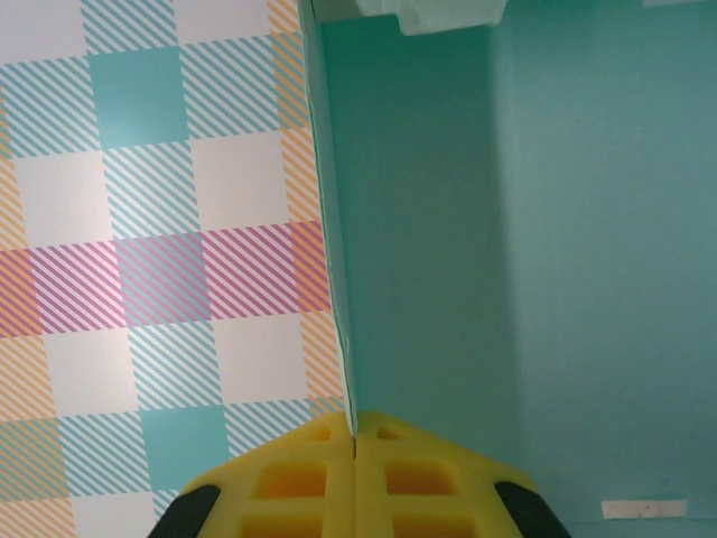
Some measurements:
- I'd like the distance from the camera to the spot at 83,189.
- About 16.8 inches
- what is distance of the spot at 25,506 to the camera
- About 18.1 inches
- Tell me the distance from the viewpoint to the spot at 164,26.
- About 16.1 inches
- How far are the spot at 25,506 and the spot at 83,189 from each other?
- About 13.3 inches
- Tell me how far it is between the spot at 177,305 and the spot at 250,316.
- About 2.9 inches
- Please report the distance between the lens and the spot at 177,305.
- About 17.1 inches
- the depth at the spot at 258,225?
- About 16.7 inches
- Tell me how far into the scene the spot at 250,316 sits, measured from the camera.
- About 17.1 inches
